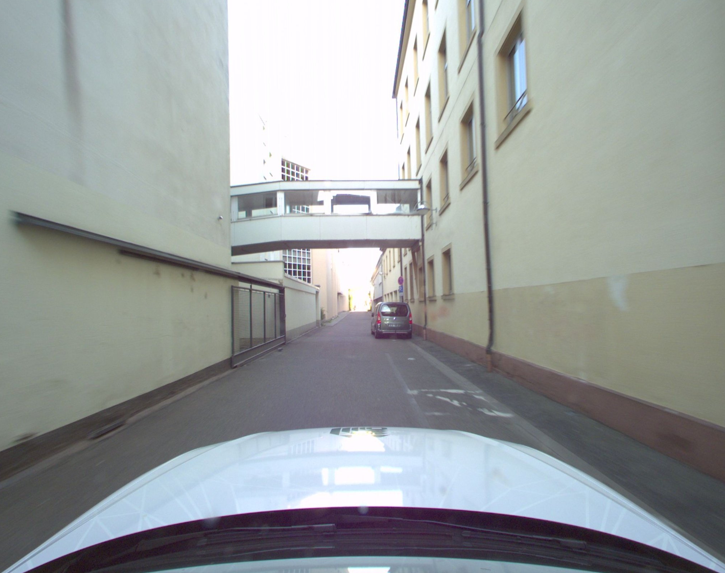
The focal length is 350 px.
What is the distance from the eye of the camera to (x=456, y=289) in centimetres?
1071

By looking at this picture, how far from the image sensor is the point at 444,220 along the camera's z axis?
11.9 m

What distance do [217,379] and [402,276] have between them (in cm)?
1776

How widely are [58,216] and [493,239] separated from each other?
7.26 m

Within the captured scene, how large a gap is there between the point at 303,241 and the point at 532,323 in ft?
37.5

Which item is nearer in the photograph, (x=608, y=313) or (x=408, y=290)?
(x=608, y=313)

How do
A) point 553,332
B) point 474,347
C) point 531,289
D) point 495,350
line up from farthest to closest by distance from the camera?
point 474,347, point 495,350, point 531,289, point 553,332

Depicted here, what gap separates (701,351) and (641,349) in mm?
630

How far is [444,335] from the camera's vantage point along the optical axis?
12.2 meters

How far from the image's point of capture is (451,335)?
37.7 feet

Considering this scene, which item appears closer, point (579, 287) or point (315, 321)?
point (579, 287)

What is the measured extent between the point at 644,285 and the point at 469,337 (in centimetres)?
604

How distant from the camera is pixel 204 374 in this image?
6.82 metres

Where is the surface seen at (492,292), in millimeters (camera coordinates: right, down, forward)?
(2880, 142, 7841)

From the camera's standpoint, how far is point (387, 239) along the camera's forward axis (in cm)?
1568

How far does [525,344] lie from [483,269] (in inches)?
96.8

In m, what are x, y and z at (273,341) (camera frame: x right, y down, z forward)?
(-3.16, 1.91, 12.31)

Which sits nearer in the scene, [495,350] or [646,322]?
[646,322]

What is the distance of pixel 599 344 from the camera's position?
4292 mm

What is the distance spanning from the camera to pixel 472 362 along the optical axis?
358 inches

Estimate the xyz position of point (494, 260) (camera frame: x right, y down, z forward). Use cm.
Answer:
(284, -56, 761)

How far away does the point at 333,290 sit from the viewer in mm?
42588

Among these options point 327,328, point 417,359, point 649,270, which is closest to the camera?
point 649,270
